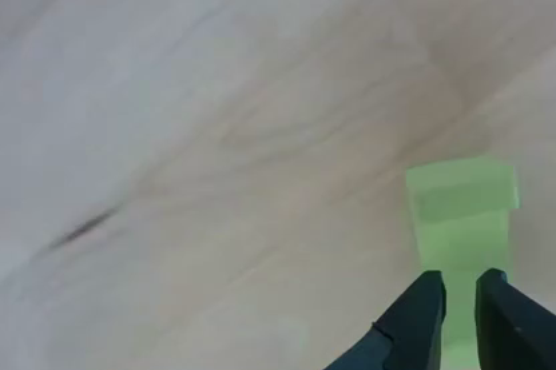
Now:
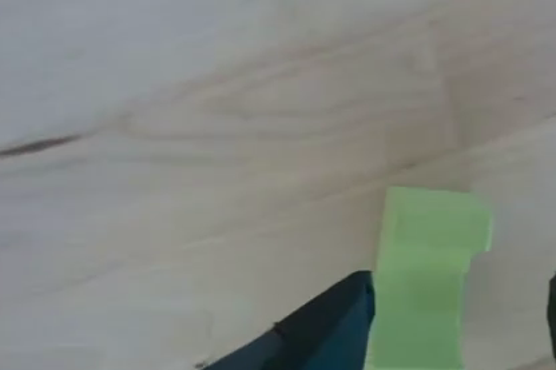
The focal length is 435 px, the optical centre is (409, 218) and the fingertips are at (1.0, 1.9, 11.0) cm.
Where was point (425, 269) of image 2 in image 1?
[464, 239]
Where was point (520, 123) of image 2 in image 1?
[517, 67]
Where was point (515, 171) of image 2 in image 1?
[528, 116]
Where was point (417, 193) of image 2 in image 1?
[436, 167]
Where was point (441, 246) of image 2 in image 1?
[472, 212]
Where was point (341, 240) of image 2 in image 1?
[380, 234]
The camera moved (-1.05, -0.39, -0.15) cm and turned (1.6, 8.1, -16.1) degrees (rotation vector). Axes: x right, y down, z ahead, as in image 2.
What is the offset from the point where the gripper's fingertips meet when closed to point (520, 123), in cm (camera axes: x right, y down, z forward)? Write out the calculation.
Same point in image 1: (517, 67)
Lens distortion: small
Without the rotation = (517, 67) rotated by (-1.6, -8.1, 16.1) degrees = (488, 111)
Disparity in x = 488 - 520 = -32 px
Pixels from centre = 488 - 409 = 79 px
Depth = (focal length × move right - pixels from centre × move ahead) / disparity = (435 × (-1.05) - 79 × (-0.15)) / (-32) = (-456.75 - (-11.85)) / (-32) = -444.9 / (-32) = 13.9 cm
Right of the camera = (x - centre x) × depth / focal length = (520 - 409) × 13.9 / 435 = 3.5 cm
Down from the camera = (y - centre y) × depth / focal length = (123 - 218) × 13.9 / 435 = -3.0 cm
Offset = (right, down, depth) - fingertips = (3.5, -3.0, 13.9) - (1.0, 1.9, 11.0) = (2.5, -4.9, 2.9) cm
If I closed now, would that point be between the fingertips? no
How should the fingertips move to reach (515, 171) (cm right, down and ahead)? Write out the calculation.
Same point in image 1: (528, 116)
Lens distortion: small
Without the rotation = (528, 116) rotated by (-1.6, -8.1, 16.1) degrees = (485, 159)
Disparity in x = 485 - 515 = -30 px
Pixels from centre = 485 - 409 = 76 px
Depth = (focal length × move right - pixels from centre × move ahead) / disparity = (435 × (-1.05) - 76 × (-0.15)) / (-30) = (-456.75 - (-11.4)) / (-30) = -445.35 / (-30) = 14.8 cm
Right of the camera = (x - centre x) × depth / focal length = (515 - 409) × 14.8 / 435 = 3.6 cm
Down from the camera = (y - centre y) × depth / focal length = (171 - 218) × 14.8 / 435 = -1.6 cm
Offset = (right, down, depth) - fingertips = (3.6, -1.6, 14.8) - (1.0, 1.9, 11.0) = (2.6, -3.5, 3.8) cm
If I closed now, would that point be between the fingertips? no
